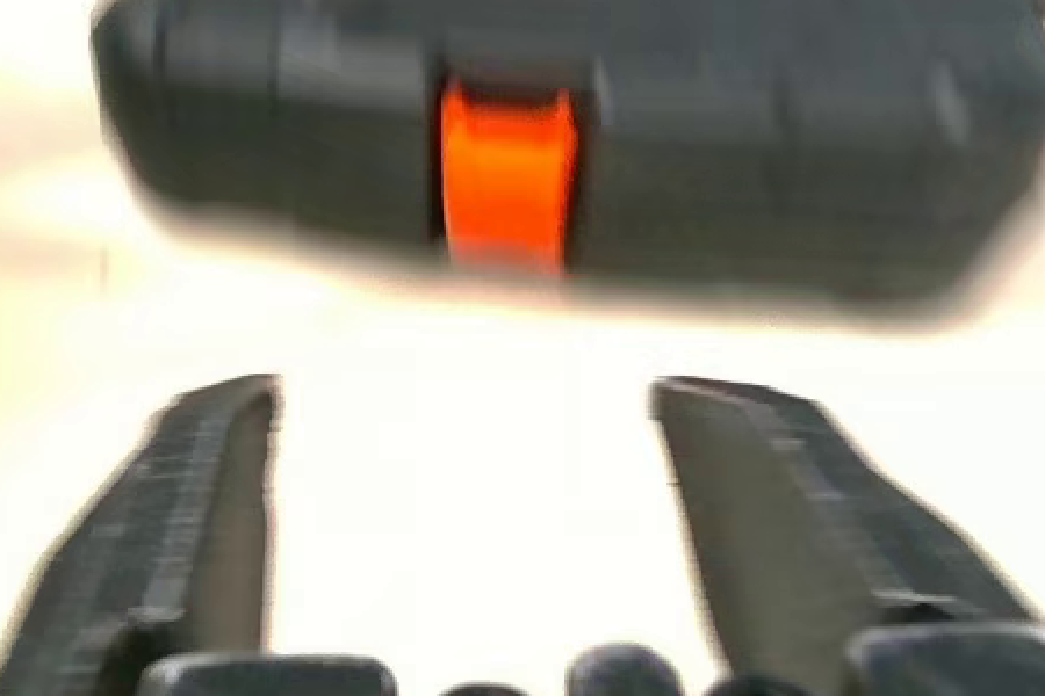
[INFO] gripper opening for the orange latch: 0.028 metres
[INFO] camera depth of the orange latch: 0.197 metres
